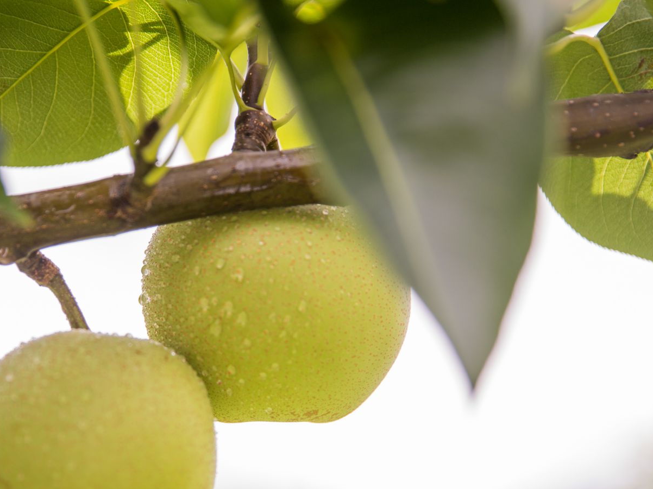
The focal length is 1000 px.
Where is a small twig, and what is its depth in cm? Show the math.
Position in the image: (252, 107)
Edges: (252, 151), (255, 38)
Span in the image = sqrt((255 - 252)^2 + (151 - 38)^2) = 113 px
True span ≈ 3.2 cm
Depth = focal length * true span / span in the image = 1000 * 3.2 / 113 = 28.3 cm
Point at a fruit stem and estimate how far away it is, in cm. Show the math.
Position in the image: (54, 285)
Edges: (28, 254), (87, 329)
Span in the image = sqrt((87 - 28)^2 + (329 - 254)^2) = 95 px
True span ≈ 2.7 cm
Depth = focal length * true span / span in the image = 1000 * 2.7 / 95 = 28.4 cm
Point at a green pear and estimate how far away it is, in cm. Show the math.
Position in the image: (276, 309)
Edges: (145, 272), (399, 345)
Span in the image = sqrt((399 - 145)^2 + (345 - 272)^2) = 264 px
True span ≈ 7.3 cm
Depth = focal length * true span / span in the image = 1000 * 7.3 / 264 = 27.7 cm
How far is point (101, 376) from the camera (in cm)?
25.2
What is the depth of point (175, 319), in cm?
28.1
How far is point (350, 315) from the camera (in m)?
0.27
